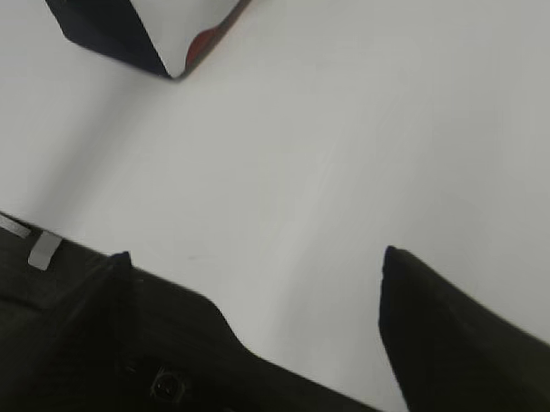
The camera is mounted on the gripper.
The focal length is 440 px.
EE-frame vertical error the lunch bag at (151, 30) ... 1.6 inches up.
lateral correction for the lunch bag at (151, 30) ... Left.
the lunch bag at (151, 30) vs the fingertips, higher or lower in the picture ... Higher.
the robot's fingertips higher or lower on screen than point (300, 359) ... Higher.
